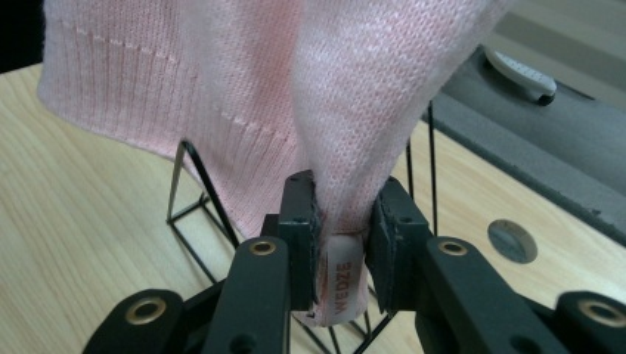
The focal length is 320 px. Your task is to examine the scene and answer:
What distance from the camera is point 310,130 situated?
8.8 cm

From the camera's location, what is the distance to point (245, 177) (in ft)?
0.464

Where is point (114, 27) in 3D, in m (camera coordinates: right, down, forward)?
(-0.077, -0.059, 0.124)

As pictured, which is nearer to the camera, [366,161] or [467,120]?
[366,161]

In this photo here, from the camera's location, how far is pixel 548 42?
1.052 meters

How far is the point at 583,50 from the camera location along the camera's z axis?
1002 mm

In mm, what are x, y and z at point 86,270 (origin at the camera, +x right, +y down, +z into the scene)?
(-181, 75, 255)

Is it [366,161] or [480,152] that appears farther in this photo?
[480,152]

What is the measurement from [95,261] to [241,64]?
23.9cm

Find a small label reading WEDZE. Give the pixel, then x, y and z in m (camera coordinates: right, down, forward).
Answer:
(340, 288), at (0.009, 0.033, 0.096)

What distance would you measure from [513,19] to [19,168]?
4.454 feet

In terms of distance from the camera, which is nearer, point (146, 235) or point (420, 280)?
point (420, 280)

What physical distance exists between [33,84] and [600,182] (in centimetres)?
172.3

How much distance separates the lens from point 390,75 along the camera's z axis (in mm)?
71

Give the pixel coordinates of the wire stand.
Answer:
(207,176)

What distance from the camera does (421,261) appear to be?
7.3 centimetres

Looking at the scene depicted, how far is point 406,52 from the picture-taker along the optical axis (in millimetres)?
69

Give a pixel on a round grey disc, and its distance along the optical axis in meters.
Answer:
(511, 241), 0.326 meters

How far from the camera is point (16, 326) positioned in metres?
0.227

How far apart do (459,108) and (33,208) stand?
1.531 metres
